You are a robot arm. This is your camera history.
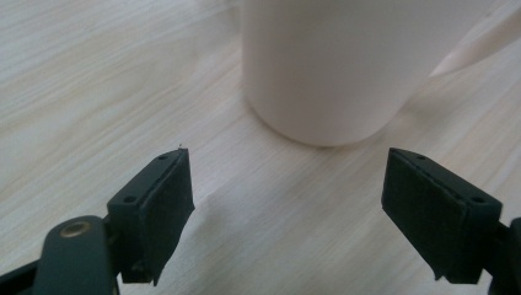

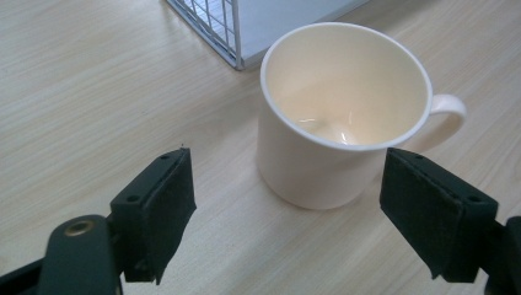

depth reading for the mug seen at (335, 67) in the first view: 3.3 inches
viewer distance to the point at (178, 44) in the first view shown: 6.4 inches
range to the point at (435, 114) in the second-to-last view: 5.9 inches
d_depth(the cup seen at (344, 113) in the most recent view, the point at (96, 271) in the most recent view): 6.0 inches
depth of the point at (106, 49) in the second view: 10.3 inches
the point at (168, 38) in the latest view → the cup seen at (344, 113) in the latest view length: 7.5 inches
